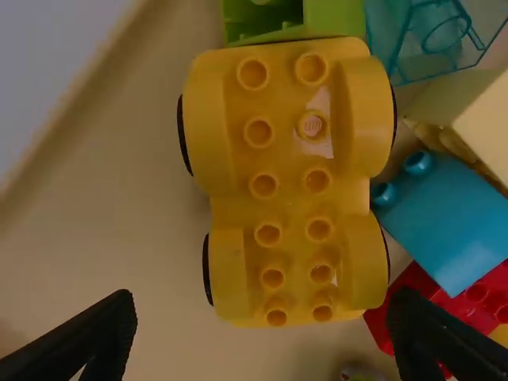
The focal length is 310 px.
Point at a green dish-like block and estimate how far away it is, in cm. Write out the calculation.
Location: (252, 21)
Edge pixels: (224, 23), (364, 23)
Span in the image = 364 − 224 = 140 px
Physical span ≈ 4.2 cm
Depth = focal length × physical span / span in the image = 310 × 4.2 / 140 = 9.3 cm
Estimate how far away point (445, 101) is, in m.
0.09
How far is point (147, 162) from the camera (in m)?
0.12
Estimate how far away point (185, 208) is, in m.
0.12
